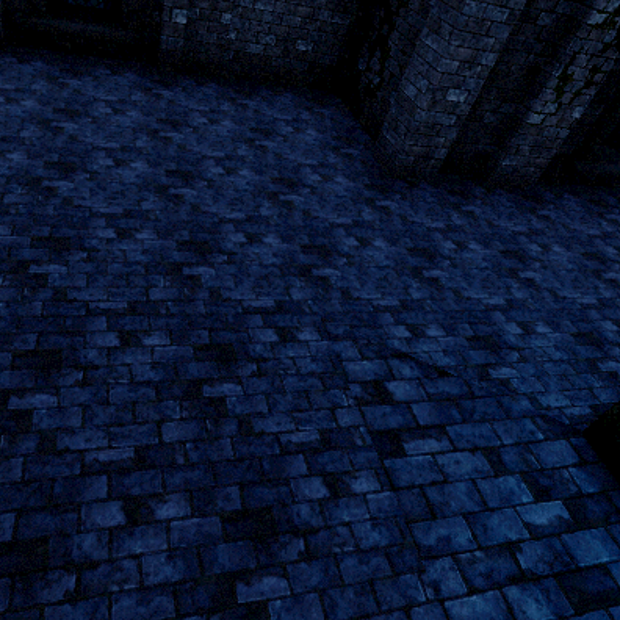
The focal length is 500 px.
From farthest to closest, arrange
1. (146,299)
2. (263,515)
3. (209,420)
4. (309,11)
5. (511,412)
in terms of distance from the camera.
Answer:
(309,11)
(511,412)
(146,299)
(209,420)
(263,515)

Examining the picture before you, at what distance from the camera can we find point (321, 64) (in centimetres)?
958

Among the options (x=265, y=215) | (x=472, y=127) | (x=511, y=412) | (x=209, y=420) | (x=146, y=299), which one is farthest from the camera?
(x=472, y=127)

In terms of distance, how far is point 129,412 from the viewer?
12.9 ft

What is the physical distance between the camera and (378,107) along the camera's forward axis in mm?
8771

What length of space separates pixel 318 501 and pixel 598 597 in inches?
84.9

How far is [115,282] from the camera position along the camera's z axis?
4.78 meters

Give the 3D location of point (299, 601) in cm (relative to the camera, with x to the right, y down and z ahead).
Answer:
(-10, 184, 345)

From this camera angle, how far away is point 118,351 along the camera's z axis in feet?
14.0

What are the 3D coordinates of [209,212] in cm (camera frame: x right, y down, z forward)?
(-127, -123, 602)

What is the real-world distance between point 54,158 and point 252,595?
5.31 m

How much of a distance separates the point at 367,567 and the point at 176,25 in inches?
334

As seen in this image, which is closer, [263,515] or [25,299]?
[263,515]

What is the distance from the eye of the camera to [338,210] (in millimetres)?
6903

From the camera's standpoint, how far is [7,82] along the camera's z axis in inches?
268

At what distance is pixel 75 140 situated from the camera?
6.28 m

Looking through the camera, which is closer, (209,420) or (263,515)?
(263,515)

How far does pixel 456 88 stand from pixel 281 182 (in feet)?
9.29

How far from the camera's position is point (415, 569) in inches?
152

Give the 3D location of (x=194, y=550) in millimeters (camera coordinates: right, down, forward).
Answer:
(-784, 1566, 3431)

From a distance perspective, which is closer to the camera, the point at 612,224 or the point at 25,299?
the point at 25,299

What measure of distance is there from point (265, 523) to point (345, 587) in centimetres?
65

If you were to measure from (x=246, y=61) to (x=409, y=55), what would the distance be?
309cm
